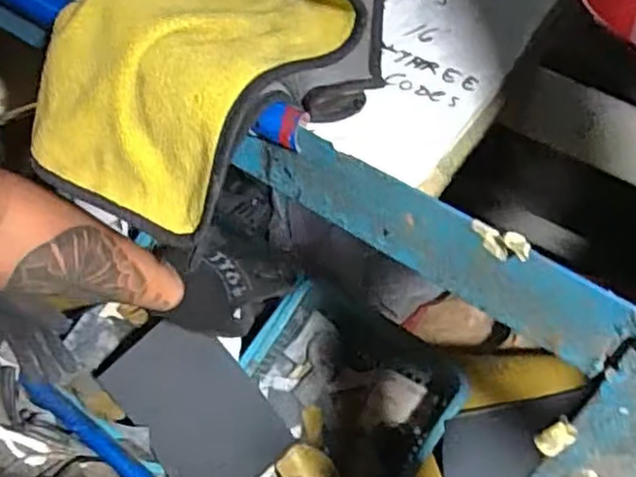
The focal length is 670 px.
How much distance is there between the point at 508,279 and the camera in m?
0.322

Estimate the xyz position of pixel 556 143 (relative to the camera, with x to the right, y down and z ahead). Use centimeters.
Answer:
(15.1, -6.2, 45.0)

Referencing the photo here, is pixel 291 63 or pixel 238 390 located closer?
pixel 291 63

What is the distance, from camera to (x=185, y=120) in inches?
14.21

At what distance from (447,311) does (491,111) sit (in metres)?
0.812

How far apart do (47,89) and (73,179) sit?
5.7cm

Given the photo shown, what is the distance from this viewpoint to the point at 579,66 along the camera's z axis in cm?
45.8

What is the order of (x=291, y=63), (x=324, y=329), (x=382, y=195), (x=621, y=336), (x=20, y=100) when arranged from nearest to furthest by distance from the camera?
(x=621, y=336)
(x=382, y=195)
(x=291, y=63)
(x=324, y=329)
(x=20, y=100)

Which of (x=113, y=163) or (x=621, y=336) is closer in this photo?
(x=621, y=336)

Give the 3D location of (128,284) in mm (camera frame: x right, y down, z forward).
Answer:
(-165, 39, 564)

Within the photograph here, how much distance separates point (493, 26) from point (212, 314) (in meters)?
0.382

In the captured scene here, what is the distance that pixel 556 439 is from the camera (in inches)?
13.70

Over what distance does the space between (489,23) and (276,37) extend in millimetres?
167

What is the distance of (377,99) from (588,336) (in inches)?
7.48

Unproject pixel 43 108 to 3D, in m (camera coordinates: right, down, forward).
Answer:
(-0.169, -0.080, 0.393)

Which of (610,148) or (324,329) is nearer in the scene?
(610,148)

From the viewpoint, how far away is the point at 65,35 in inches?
14.60

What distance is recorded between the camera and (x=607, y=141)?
442mm

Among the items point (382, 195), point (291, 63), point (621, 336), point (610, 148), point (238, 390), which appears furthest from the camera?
point (238, 390)

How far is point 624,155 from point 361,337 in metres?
0.480

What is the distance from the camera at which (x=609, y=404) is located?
1.082 ft

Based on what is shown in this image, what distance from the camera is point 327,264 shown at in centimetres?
124.1

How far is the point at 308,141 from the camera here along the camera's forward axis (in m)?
0.350
